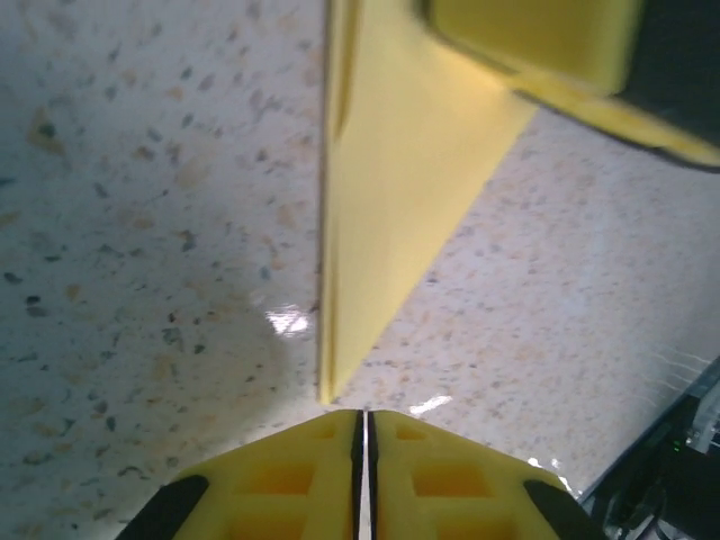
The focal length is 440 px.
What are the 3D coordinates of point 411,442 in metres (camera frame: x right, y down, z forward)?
(0.009, 0.029, 0.073)

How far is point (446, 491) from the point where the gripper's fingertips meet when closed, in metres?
0.03

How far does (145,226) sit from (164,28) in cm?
3.1

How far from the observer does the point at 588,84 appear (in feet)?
0.22

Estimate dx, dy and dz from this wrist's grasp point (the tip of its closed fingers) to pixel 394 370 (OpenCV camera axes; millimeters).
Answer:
(8, -6, 30)

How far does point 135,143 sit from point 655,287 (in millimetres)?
287

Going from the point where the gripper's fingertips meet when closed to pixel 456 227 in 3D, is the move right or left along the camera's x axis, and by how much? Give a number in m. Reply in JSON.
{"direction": "right", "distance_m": 0.026}

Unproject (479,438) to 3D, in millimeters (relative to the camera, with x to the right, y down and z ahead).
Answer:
(46, 65, 168)

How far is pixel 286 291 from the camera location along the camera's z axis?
93 millimetres

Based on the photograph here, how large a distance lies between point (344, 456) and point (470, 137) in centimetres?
8.7

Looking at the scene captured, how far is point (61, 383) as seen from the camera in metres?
0.07

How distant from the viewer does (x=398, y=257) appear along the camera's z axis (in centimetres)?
11.2

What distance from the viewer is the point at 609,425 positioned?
0.28 meters

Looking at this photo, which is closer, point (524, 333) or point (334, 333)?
point (334, 333)

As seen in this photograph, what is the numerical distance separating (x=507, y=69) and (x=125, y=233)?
0.261 feet

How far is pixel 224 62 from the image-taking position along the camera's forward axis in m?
0.07

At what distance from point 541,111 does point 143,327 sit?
125 mm

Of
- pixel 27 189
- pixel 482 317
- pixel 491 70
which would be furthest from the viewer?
pixel 482 317

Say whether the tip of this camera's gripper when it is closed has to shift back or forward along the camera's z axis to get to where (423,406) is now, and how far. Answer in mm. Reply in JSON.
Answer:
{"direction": "forward", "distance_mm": 45}

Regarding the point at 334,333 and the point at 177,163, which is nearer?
the point at 177,163

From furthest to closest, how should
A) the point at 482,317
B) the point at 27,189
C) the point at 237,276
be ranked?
the point at 482,317 > the point at 237,276 > the point at 27,189

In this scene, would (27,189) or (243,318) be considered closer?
(27,189)

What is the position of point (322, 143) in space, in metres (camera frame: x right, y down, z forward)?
(-0.008, -0.026, 0.089)

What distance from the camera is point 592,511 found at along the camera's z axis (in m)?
0.31

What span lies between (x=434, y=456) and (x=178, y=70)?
73 millimetres

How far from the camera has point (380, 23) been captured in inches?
3.53

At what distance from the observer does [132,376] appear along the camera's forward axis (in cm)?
7.7
